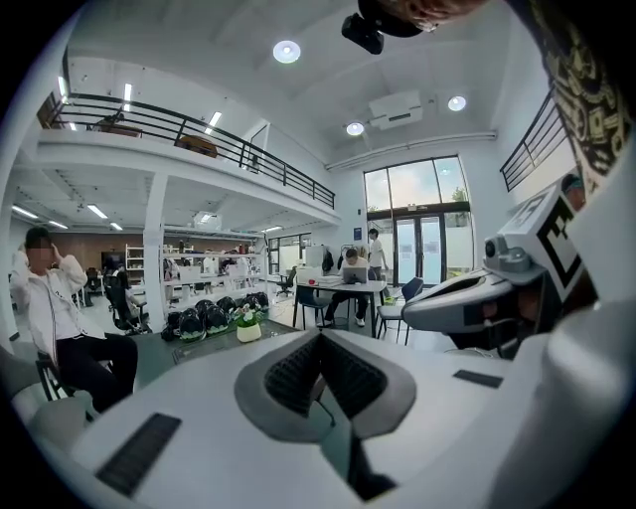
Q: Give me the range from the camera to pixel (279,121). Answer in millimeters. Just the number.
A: 3467
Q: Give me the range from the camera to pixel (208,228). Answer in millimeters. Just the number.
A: 2270
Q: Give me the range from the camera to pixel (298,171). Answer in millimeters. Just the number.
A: 3979
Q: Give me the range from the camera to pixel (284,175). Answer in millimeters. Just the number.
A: 3616
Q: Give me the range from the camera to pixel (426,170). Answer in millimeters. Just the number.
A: 4044
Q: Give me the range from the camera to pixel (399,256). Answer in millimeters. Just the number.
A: 4612
